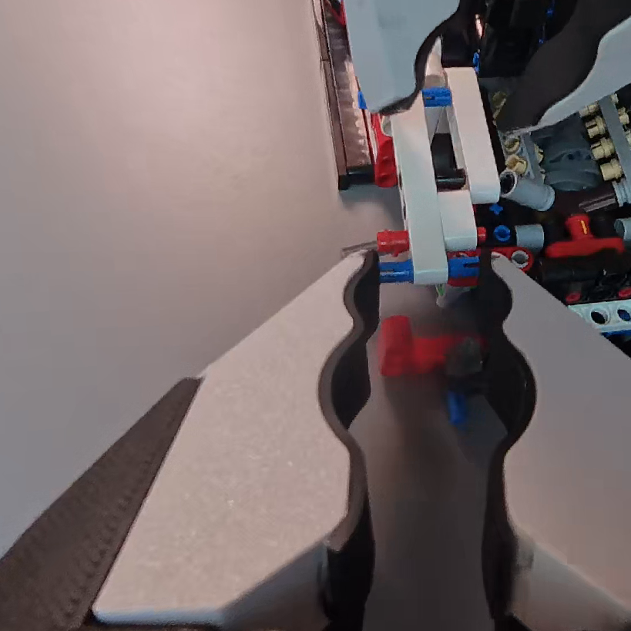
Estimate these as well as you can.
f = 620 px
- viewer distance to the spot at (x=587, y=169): 16 centimeters.
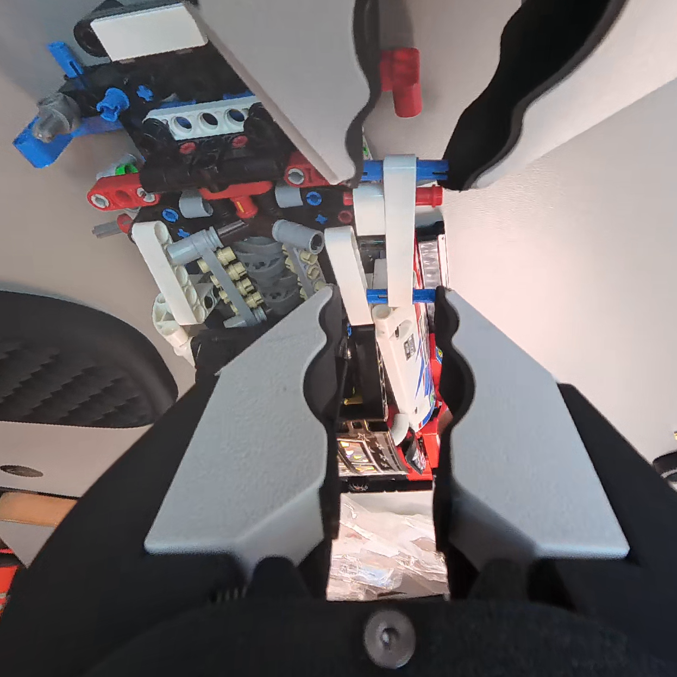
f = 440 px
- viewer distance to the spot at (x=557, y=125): 7 centimeters.
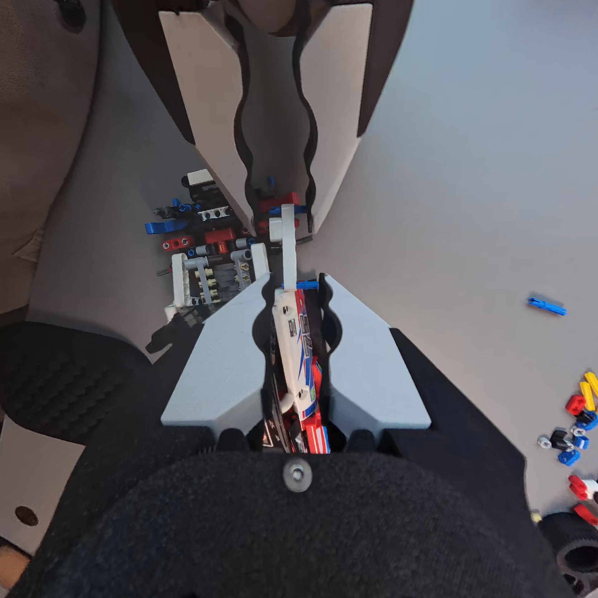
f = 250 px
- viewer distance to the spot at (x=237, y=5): 10 centimeters.
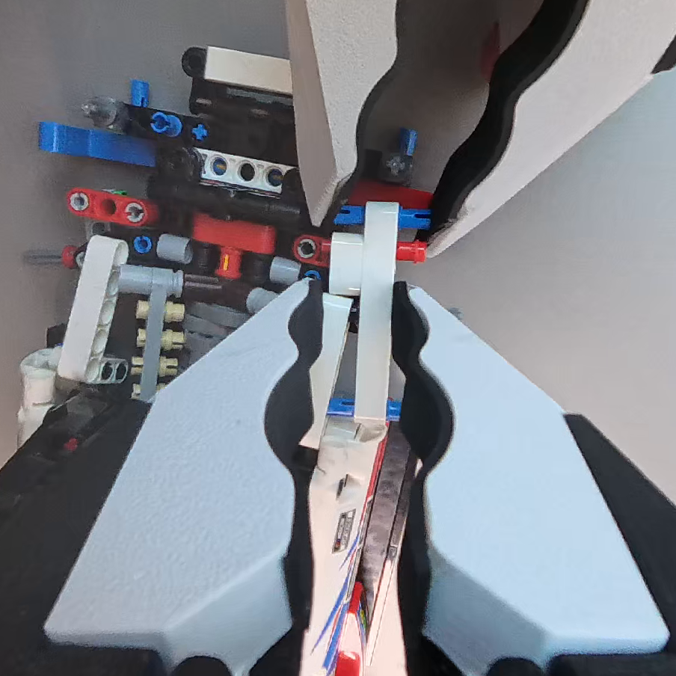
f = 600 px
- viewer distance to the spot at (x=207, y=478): 8 centimeters.
